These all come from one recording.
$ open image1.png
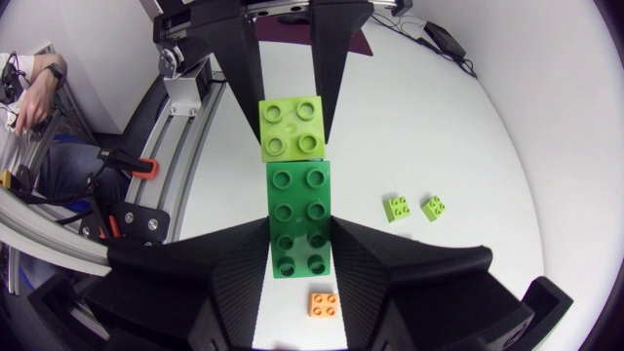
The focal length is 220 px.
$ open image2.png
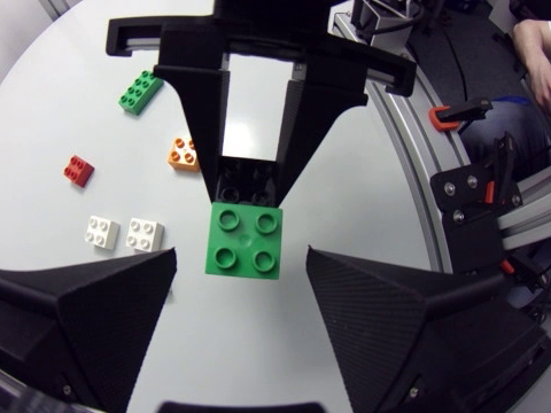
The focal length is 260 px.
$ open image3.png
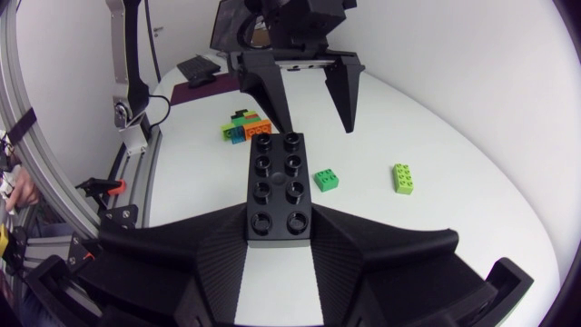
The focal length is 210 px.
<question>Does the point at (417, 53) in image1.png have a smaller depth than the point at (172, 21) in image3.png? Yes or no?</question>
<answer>Yes</answer>
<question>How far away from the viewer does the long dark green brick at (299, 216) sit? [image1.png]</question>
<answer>Around 0.108 metres</answer>
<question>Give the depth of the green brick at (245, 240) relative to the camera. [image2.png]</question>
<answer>Around 0.108 metres</answer>
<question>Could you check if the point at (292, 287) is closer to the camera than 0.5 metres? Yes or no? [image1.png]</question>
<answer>Yes</answer>
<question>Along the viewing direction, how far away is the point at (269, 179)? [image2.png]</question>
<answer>Around 0.139 metres</answer>
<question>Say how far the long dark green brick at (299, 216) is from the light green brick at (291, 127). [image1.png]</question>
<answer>Around 0.044 metres</answer>
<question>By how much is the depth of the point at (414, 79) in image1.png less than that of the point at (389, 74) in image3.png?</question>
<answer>0.239 metres</answer>
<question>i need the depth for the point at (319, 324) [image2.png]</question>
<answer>Around 0.234 metres</answer>
